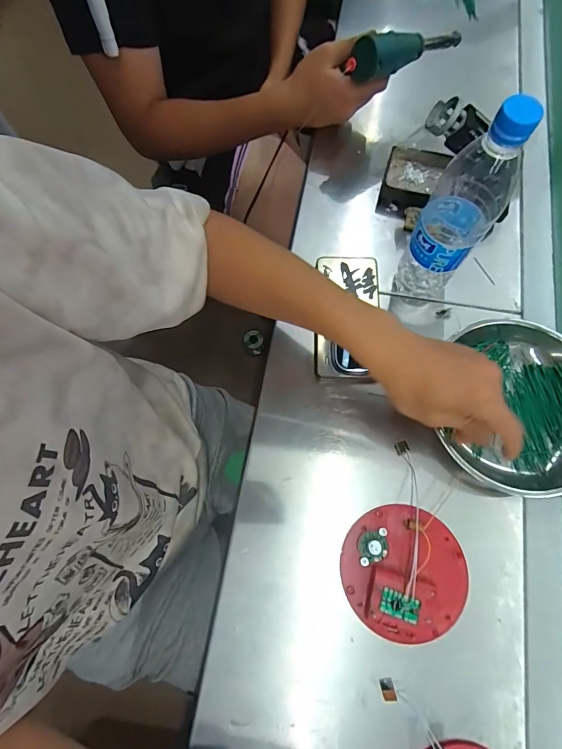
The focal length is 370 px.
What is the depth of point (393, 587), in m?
0.355
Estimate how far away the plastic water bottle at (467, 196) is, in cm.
37.4
